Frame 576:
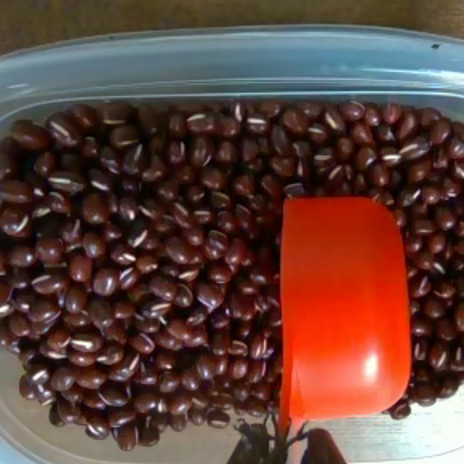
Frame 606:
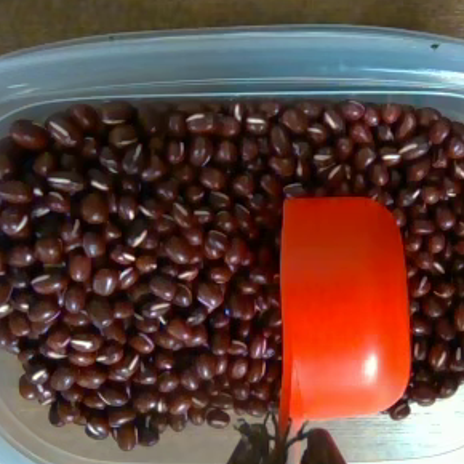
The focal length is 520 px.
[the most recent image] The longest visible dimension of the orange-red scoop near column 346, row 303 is 51 millimeters.
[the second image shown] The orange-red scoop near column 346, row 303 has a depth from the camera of 113 millimeters.
